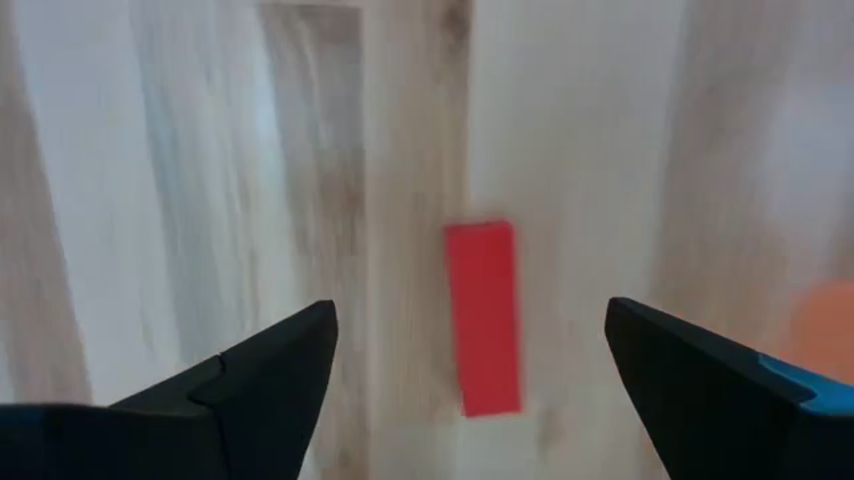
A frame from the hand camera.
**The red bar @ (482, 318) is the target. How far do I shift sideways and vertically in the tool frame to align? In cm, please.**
1.2 centimeters right / 3.9 centimeters down

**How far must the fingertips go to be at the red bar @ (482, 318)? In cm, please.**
8.2 centimeters

